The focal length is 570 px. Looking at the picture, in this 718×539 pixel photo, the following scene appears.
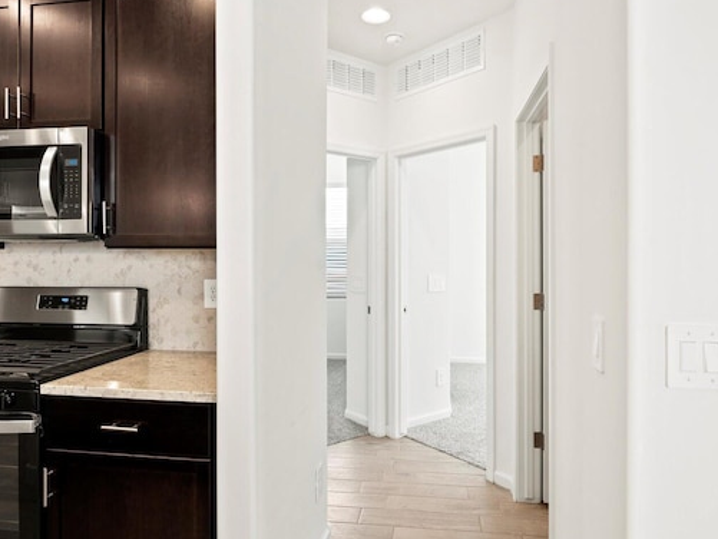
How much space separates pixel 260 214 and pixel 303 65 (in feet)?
2.76

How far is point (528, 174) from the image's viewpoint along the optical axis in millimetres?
3153

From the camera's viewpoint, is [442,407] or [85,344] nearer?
[85,344]

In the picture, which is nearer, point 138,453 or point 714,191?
point 714,191

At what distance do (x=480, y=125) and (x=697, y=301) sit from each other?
2.49 meters

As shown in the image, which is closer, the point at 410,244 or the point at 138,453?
the point at 138,453

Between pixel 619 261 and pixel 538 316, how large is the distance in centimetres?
191

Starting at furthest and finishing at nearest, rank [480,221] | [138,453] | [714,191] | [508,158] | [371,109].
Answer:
[480,221] → [371,109] → [508,158] → [138,453] → [714,191]

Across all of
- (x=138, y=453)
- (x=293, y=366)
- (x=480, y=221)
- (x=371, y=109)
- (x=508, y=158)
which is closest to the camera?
(x=138, y=453)

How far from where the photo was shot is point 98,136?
215cm

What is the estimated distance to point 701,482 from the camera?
1204 mm

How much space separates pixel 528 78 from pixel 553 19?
0.62m

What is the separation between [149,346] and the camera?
8.05ft

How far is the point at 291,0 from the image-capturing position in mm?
2052

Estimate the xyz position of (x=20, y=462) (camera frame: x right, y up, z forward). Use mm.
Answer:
(-1060, -604, 1771)

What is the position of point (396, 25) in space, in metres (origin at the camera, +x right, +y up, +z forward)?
(0.23, 1.50, 3.54)

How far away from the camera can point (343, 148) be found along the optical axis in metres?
3.95

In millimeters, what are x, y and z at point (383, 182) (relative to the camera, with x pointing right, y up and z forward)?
(176, 629, 4156)

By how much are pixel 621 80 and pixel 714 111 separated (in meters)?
0.20

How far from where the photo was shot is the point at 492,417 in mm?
3432

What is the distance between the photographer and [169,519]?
5.64 feet

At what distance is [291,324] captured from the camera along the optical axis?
203 cm

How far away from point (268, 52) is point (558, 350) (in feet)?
4.56
